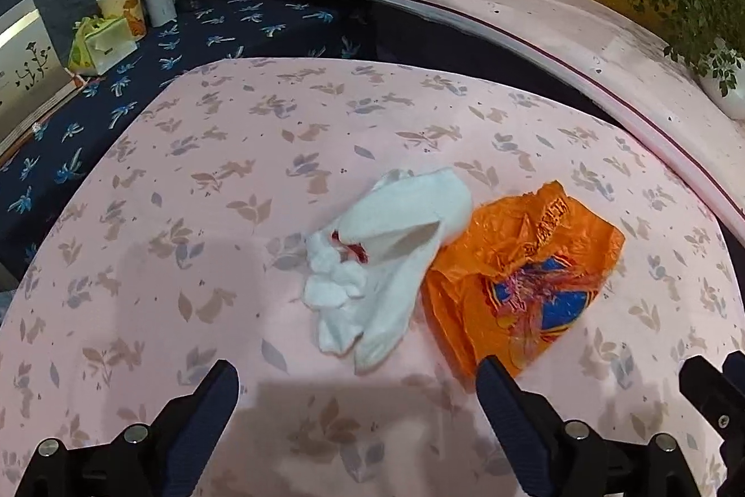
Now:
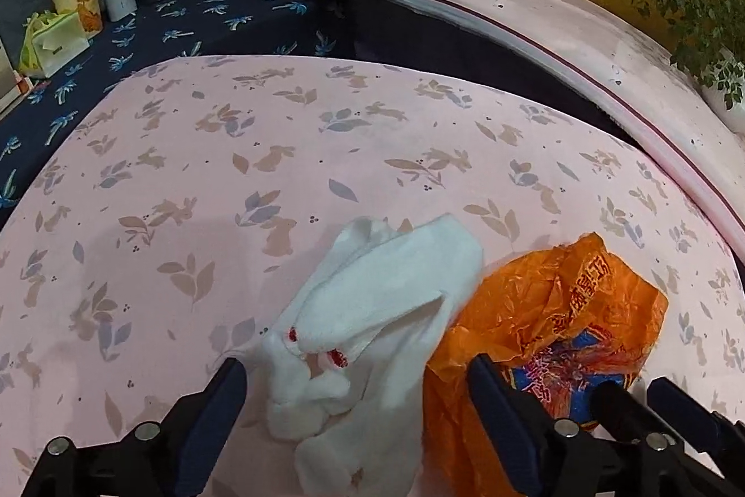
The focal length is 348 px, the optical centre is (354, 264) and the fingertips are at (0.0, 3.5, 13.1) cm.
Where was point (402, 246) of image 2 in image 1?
[409, 184]
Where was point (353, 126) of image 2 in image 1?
[372, 110]
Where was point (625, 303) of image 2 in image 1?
[586, 237]
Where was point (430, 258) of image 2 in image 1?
[430, 193]
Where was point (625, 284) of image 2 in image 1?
[585, 222]
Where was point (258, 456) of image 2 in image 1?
[295, 320]
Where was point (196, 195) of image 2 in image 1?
[254, 158]
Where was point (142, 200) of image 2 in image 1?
[210, 162]
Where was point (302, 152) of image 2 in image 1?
[334, 127]
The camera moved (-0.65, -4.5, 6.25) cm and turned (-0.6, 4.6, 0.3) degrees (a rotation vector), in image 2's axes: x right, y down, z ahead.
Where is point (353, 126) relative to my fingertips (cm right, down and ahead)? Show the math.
Match in image 1: (372, 110)
Lens distortion: too large to triangulate
Depth ~ 21.2 cm
Right of the camera ~ 0.0 cm
Down from the camera ~ -8.9 cm
Offset = (right, down, depth) - fingertips = (0.0, -8.9, 21.2) - (0.0, 3.5, 13.1) = (0.0, -12.4, 8.1) cm
Would the fingertips close on that exact spot? no
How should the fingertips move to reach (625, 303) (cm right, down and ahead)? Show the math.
Match in image 1: (586, 237)
Lens distortion: too large to triangulate
Depth ~ 14.2 cm
Right of the camera ~ 14.3 cm
Down from the camera ~ 2.0 cm
Offset = (right, down, depth) - fingertips = (14.3, 2.0, 14.2) - (0.0, 3.5, 13.1) = (14.3, -1.5, 1.1) cm
Would the fingertips close on that exact spot? no
